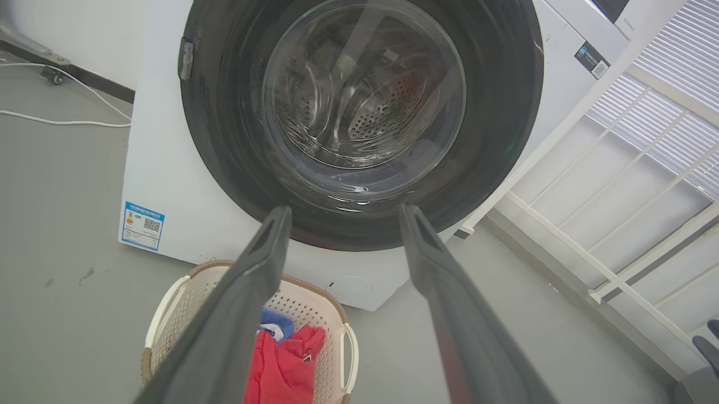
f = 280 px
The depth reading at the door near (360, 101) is 449 millimeters.
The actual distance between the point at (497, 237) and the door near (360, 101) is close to 1607 millimeters.
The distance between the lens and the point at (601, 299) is 1609 millimeters.
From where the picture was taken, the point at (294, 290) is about 546 millimeters away.
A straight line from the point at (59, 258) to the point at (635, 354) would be 2431 millimeters long.
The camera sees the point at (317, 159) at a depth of 501 millimeters.
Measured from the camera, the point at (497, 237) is 1726 millimeters away.
